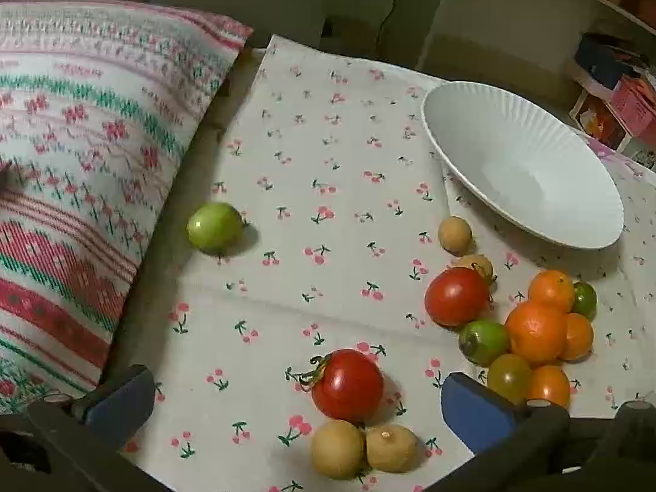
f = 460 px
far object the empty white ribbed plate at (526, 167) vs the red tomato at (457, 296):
empty white ribbed plate
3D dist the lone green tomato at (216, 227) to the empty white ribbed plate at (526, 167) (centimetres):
31.5
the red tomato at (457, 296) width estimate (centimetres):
4.0
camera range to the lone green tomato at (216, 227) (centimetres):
27.9
